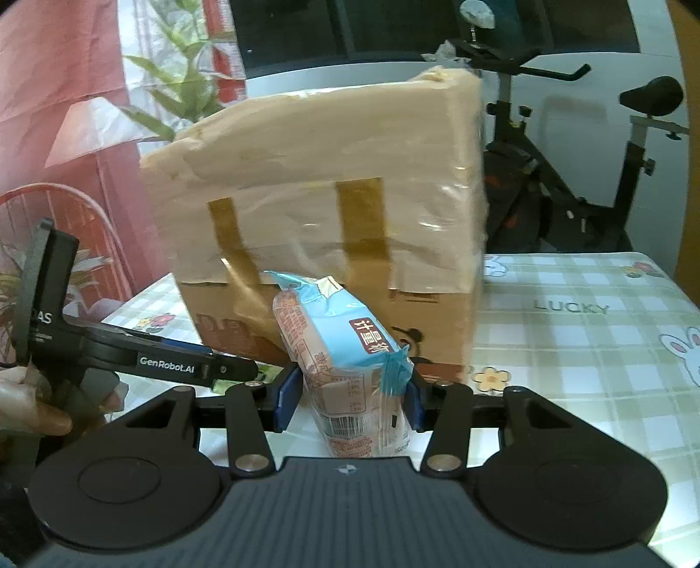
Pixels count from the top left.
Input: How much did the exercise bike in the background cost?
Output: I can't tell from the photo.
Input: distance from camera to pixel (307, 361)? Round it.
Output: about 12 centimetres
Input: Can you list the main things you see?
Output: Wrapped package, taped box, tablecloth, exercise bike, plant, another gripper.
Input: Find the distance between the cardboard box at (328, 219) and the checked tablecloth at (591, 331). Round it.
Output: about 27 centimetres
Input: Identify whichever of the cardboard box at (328, 219) and the exercise bike at (543, 166) lies farther from the camera.
Output: the exercise bike
Input: farther from camera: pixel (266, 282) than pixel (311, 367)?
Output: yes
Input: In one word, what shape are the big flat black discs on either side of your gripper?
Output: Round
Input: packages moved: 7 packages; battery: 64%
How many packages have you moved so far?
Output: 7 packages
